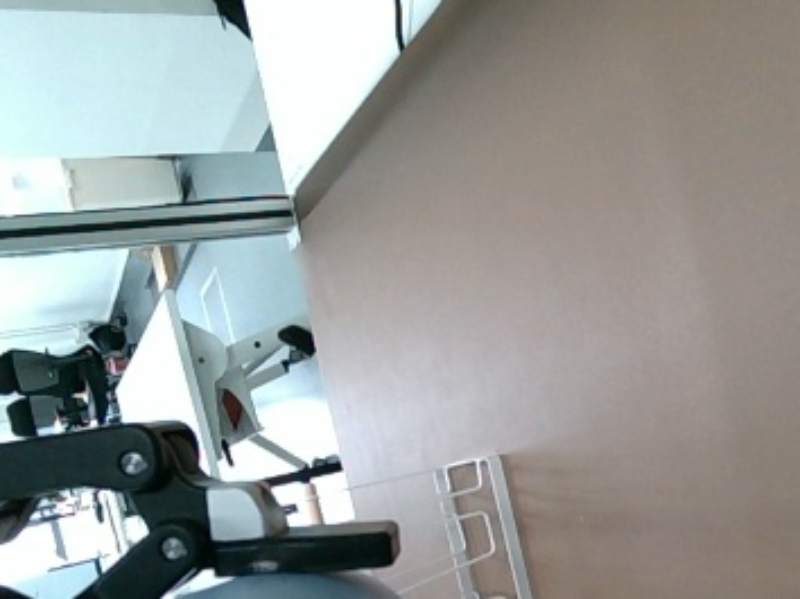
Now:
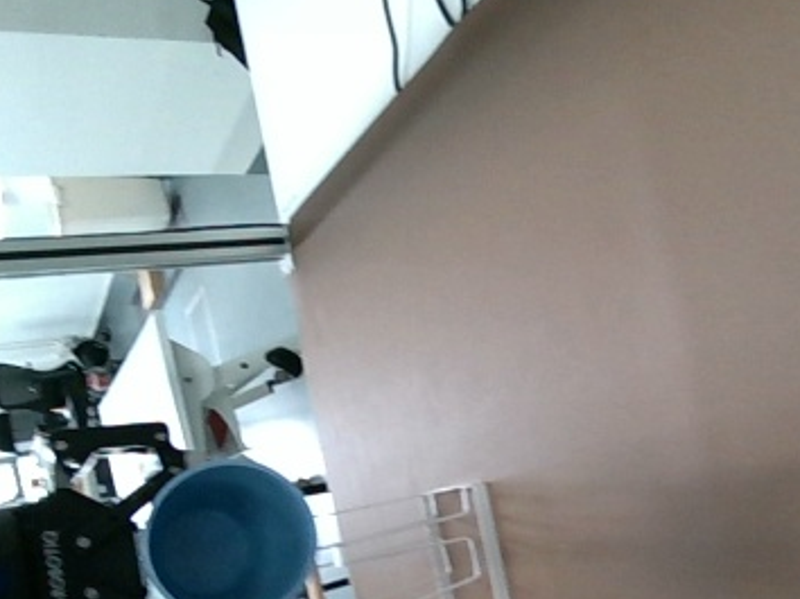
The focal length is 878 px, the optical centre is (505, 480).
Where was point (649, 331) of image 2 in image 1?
[668, 291]
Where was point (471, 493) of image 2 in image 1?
[485, 467]
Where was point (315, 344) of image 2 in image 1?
[324, 317]
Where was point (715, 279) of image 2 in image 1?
[738, 232]
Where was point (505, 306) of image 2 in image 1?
[517, 271]
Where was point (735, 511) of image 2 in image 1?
[762, 479]
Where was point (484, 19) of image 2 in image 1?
out of view
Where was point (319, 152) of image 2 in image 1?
[324, 119]
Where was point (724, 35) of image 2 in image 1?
out of view
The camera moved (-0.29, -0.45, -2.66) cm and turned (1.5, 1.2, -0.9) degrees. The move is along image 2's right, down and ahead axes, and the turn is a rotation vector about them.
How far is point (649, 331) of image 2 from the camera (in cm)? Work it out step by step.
Same point in image 1: (668, 291)
Lens distortion: small
Without the rotation = (668, 291) rotated by (-1.5, -1.2, 0.9) degrees = (651, 318)
Shift in y = 318 - 331 = -13 px
Pixels from centre = 318 - 480 = -162 px
Depth = (focal length * move down - pixels from centre * move ahead) / shift = (878 * (-0.45) - (-162) * (-2.66)) / (-13) = (-395.1 - 430.92) / (-13) = -826.02 / (-13) = 63.5 cm
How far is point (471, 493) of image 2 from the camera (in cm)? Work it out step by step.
Same point in image 1: (485, 467)
Lens distortion: small
Without the rotation = (485, 467) rotated by (-1.5, -1.2, 0.9) degrees = (467, 490)
Shift in x = 467 - 471 = -4 px, too small to triangulate
Depth by eye ~ 88.4 cm
